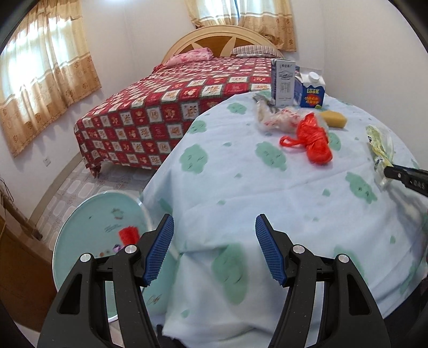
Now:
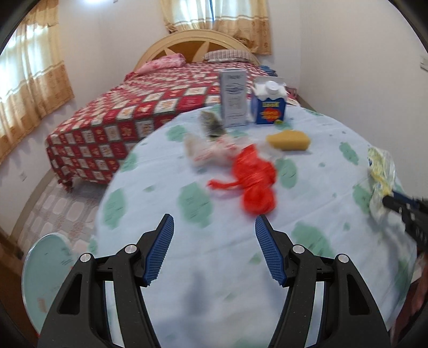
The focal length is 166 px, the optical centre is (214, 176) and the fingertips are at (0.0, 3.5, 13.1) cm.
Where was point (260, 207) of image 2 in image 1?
[323, 155]
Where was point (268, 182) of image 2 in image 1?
[325, 140]
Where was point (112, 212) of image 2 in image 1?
[192, 162]
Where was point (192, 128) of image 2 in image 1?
[249, 106]
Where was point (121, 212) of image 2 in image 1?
[203, 160]
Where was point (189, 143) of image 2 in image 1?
[260, 111]
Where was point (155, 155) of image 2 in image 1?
[222, 122]
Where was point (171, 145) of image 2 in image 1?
[235, 116]
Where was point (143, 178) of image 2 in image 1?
[218, 138]
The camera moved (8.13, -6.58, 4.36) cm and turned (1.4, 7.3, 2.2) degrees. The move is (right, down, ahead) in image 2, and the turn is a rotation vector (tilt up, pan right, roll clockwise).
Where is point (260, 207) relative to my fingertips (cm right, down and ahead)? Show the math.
Match in image 1: (323, 155)
Lens distortion: too large to triangulate
Depth ≈ 17.8 cm
Right of the camera ≈ 5.2 cm
Down from the camera ≈ 3.5 cm
Offset = (right, down, depth) - fingertips = (5.2, 3.5, 17.8) - (0.0, 3.5, 13.1) = (5.2, 0.0, 4.7) cm
Between the fingers? no
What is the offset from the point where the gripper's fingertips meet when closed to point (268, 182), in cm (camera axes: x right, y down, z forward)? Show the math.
Match in image 1: (325, 140)
Lens distortion: too large to triangulate
Depth ≈ 19.5 cm
Right of the camera ≈ 6.6 cm
Down from the camera ≈ 0.8 cm
Offset = (right, down, depth) - fingertips = (6.6, 0.8, 19.5) - (0.0, 3.5, 13.1) = (6.6, -2.7, 6.4) cm
Between the fingers? no
